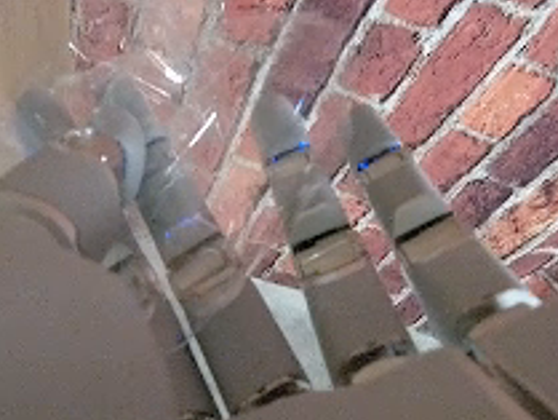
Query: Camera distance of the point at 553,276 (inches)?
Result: 34.8 in.
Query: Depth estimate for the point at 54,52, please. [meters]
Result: 0.581 m.
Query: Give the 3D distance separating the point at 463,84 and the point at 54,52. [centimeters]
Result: 40.8 cm.
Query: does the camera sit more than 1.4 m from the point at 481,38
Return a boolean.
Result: False
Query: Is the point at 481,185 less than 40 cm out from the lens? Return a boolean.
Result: False
